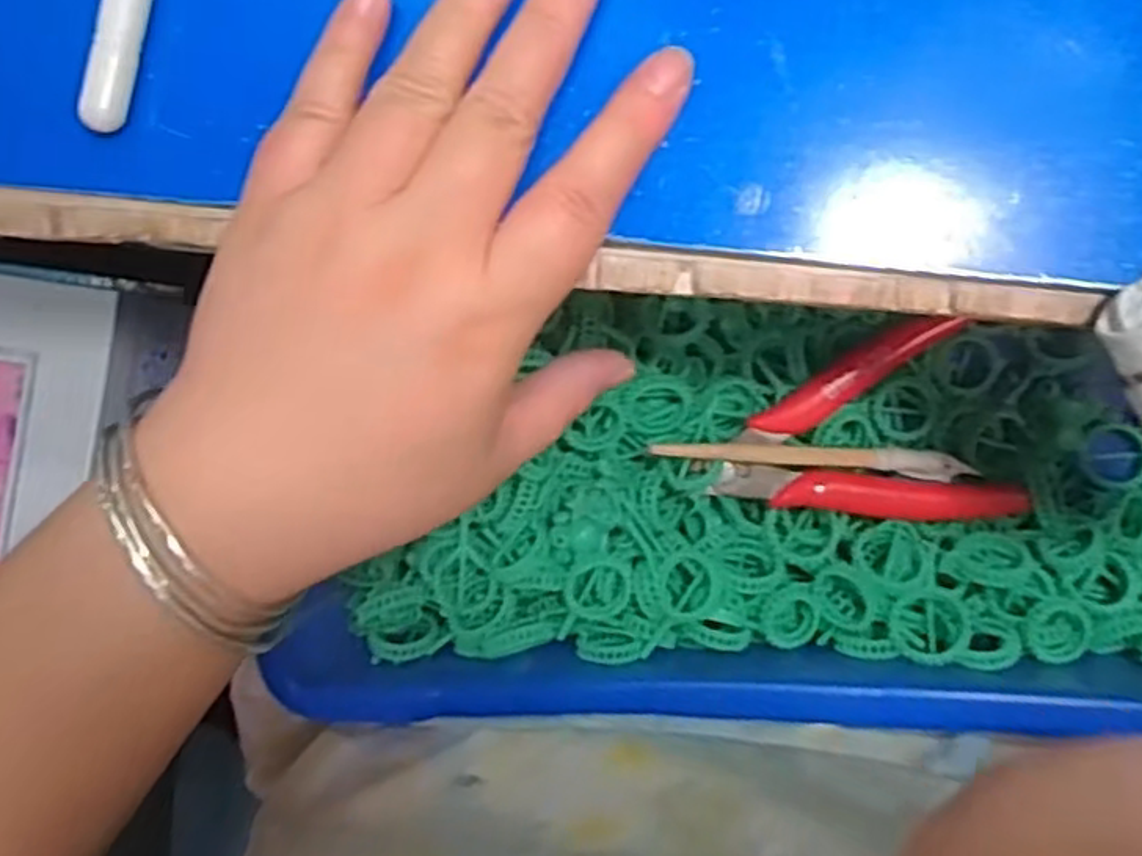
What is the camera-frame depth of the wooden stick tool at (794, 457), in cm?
33.0
